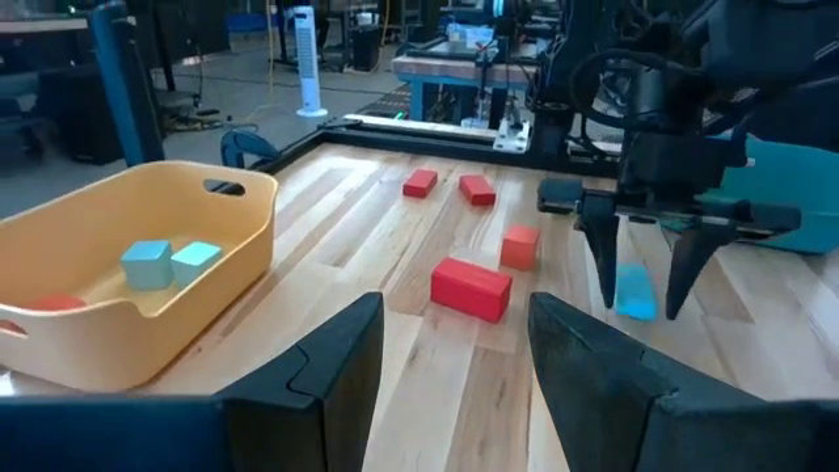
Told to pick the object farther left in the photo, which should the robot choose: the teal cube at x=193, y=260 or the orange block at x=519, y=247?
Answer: the teal cube
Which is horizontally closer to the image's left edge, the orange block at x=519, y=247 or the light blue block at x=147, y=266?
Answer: the light blue block
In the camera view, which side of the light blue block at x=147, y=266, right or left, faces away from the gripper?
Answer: left
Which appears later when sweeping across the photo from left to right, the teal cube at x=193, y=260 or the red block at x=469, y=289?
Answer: the red block
